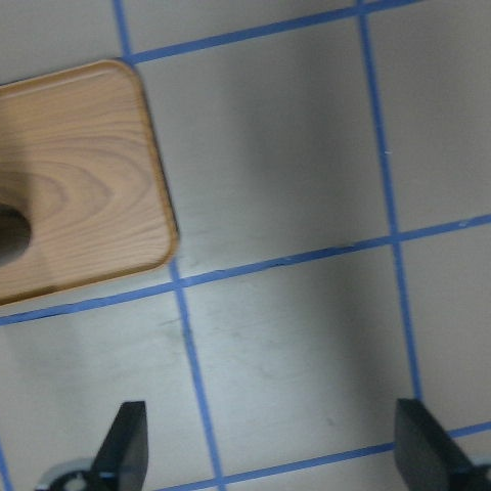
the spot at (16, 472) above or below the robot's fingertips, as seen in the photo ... below
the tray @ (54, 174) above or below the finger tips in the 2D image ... above
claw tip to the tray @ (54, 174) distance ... 42.1 cm
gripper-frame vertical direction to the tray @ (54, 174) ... up
